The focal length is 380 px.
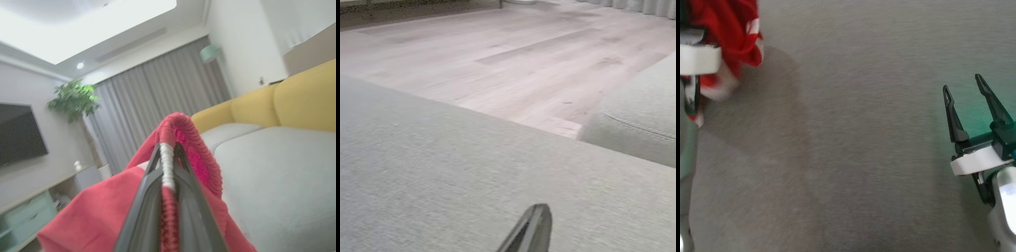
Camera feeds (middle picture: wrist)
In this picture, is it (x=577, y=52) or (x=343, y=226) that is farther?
(x=577, y=52)

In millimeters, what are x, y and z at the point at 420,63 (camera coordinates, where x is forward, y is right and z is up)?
(1805, -345, 249)

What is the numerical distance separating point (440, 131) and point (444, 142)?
0.027 meters

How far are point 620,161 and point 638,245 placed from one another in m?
0.119

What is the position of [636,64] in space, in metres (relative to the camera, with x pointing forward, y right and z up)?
(1.925, 0.648, 0.325)

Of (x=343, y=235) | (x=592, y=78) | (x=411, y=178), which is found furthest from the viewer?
(x=592, y=78)

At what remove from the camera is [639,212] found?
229mm

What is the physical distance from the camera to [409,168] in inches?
11.26

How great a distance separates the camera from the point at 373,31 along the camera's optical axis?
7.498 feet

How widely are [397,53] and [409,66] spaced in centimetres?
19.7

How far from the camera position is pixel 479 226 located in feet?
0.726

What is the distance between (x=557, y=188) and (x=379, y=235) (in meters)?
0.106

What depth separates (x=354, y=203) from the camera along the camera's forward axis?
249 mm

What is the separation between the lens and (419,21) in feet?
8.388

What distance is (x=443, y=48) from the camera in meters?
2.050

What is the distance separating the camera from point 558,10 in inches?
127.15

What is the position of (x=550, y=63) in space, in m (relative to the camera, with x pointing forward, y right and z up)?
(1.883, 0.203, 0.294)

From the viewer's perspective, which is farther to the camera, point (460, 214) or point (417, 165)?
point (417, 165)

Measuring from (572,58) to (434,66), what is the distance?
64.6 cm

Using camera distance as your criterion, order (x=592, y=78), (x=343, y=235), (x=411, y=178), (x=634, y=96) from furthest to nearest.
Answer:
(x=592, y=78) → (x=634, y=96) → (x=411, y=178) → (x=343, y=235)

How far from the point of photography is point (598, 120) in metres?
0.516

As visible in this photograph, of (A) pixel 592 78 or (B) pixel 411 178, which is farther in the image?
(A) pixel 592 78

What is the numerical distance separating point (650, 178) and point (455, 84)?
135.7 centimetres
